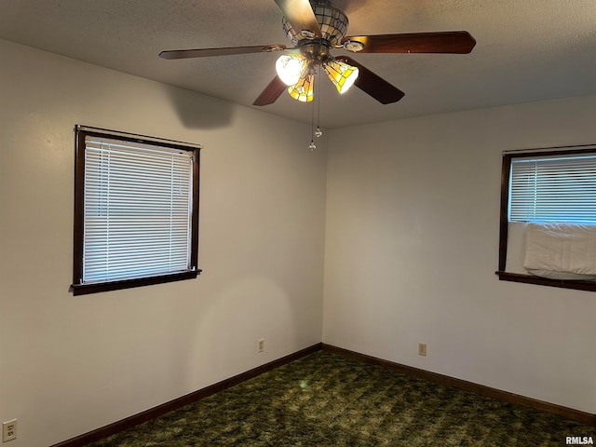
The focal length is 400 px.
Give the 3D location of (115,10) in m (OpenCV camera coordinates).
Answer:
(-0.86, -1.00, 1.87)

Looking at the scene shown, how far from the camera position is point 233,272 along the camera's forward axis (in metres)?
3.57

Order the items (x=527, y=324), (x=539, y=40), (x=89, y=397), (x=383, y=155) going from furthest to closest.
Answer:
(x=383, y=155), (x=527, y=324), (x=89, y=397), (x=539, y=40)

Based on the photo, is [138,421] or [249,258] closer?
[138,421]

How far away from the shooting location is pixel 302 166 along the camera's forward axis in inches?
167

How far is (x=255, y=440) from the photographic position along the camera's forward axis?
2725 mm

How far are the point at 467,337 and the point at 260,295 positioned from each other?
193 cm

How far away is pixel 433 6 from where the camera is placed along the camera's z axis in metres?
1.76

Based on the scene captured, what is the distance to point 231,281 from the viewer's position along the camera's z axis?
11.7 feet

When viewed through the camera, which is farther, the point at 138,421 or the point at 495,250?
the point at 495,250

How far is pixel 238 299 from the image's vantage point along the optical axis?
11.9 feet

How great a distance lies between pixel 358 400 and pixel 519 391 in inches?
52.7

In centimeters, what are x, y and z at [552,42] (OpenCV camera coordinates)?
(134, -95, 209)

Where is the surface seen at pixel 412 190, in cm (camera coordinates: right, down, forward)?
(112, -33, 390)

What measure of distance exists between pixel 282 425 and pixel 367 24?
2.70 metres

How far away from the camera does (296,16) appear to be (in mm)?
1356

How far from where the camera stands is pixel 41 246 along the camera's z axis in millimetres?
2400

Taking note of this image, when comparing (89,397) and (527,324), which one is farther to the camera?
(527,324)

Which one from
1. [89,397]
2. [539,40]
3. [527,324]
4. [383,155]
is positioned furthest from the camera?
[383,155]

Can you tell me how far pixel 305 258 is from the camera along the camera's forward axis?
433 cm

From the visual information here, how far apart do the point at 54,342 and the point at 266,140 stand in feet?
7.85

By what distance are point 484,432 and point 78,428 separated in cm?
281

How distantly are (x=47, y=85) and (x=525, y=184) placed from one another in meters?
3.55
